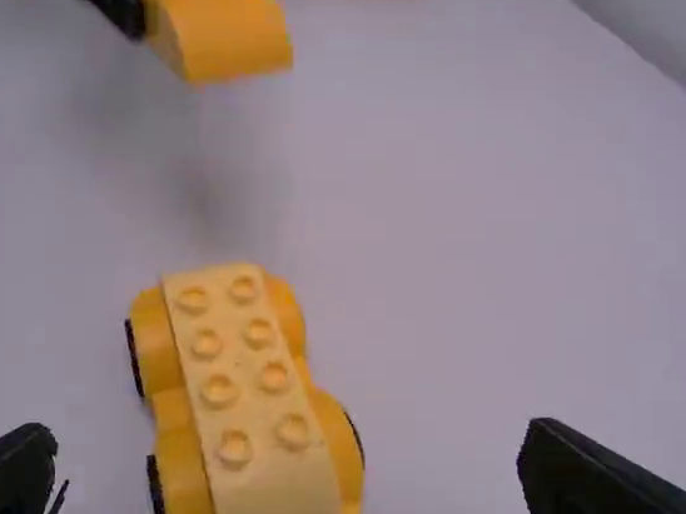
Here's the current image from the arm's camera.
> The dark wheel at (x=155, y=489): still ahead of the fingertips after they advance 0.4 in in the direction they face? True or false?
True.
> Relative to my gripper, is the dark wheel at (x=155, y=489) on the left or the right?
left
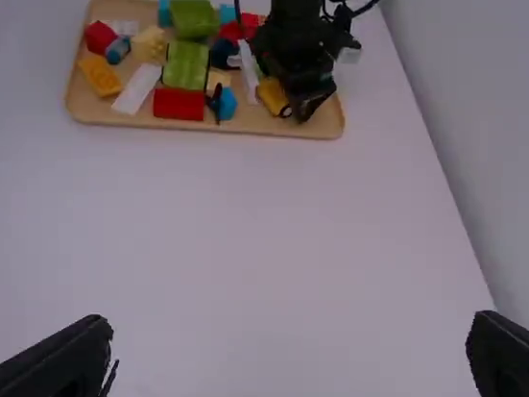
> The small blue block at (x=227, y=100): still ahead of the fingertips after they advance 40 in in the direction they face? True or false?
False.
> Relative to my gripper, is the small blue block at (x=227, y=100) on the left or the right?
left
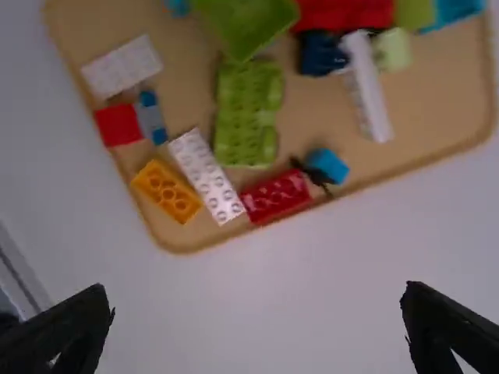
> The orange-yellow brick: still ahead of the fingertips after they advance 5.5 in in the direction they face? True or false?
True.
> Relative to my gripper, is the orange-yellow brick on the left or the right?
left
